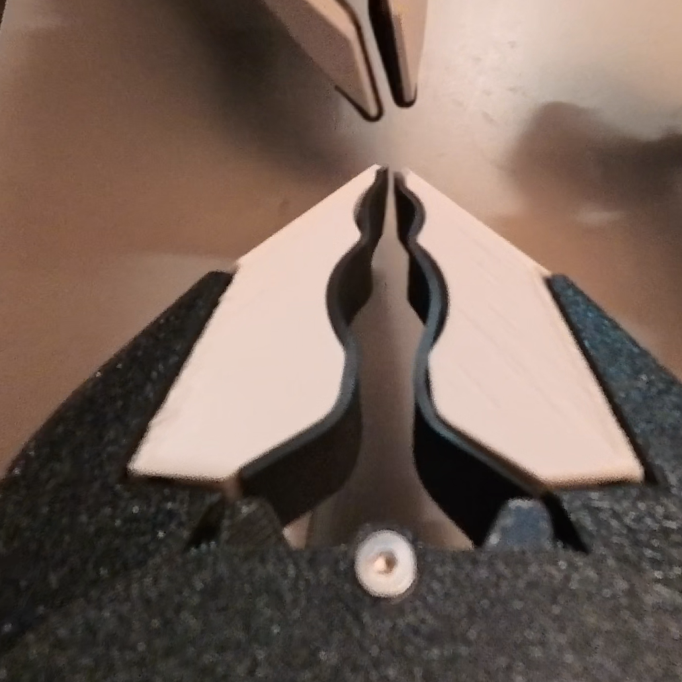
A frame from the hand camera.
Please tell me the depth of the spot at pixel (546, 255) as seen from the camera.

about 0.166 m

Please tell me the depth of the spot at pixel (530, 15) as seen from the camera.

about 0.180 m

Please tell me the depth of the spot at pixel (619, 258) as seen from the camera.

about 0.165 m

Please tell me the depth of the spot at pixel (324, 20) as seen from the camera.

about 0.123 m

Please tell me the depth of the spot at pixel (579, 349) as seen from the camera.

about 0.080 m

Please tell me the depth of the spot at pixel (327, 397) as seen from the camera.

about 0.077 m

